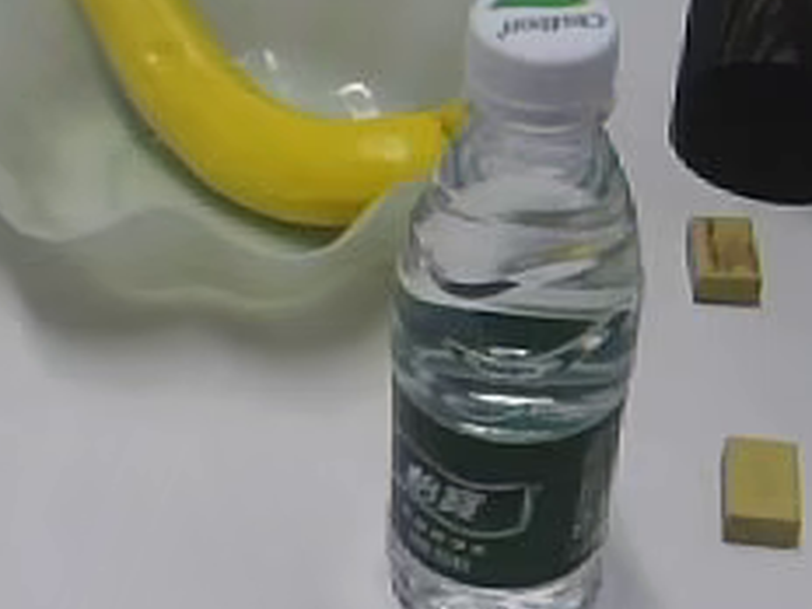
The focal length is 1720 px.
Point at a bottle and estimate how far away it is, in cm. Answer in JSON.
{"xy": [519, 267], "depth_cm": 37.0}
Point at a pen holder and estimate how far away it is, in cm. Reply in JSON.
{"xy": [806, 8], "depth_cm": 54.9}
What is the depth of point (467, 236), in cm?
36.9
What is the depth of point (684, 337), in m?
0.547
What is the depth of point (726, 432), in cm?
51.7
